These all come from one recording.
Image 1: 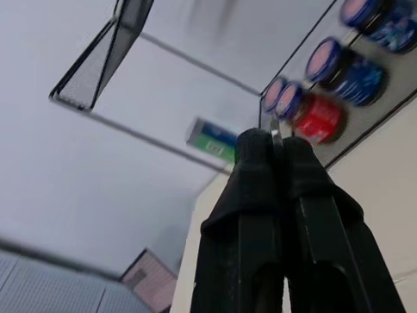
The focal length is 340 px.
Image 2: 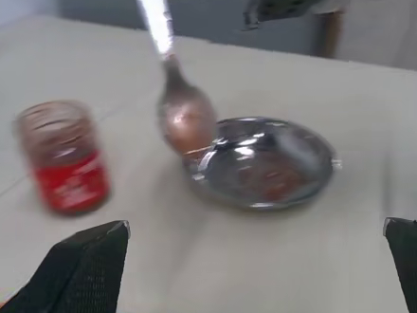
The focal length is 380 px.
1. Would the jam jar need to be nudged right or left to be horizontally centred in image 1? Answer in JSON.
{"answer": "left"}
